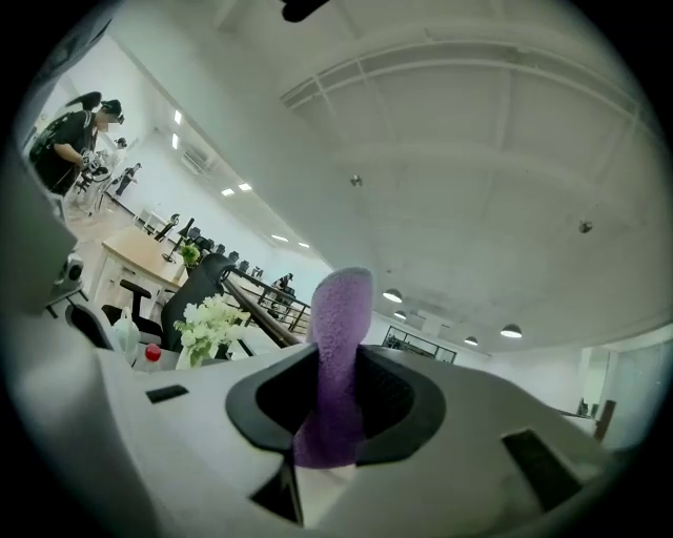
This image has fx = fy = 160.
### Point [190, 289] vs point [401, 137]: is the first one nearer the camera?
Yes.

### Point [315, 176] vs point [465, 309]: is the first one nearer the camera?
Yes.

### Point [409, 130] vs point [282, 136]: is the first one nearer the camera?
Yes.

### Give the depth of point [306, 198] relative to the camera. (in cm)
270 cm.

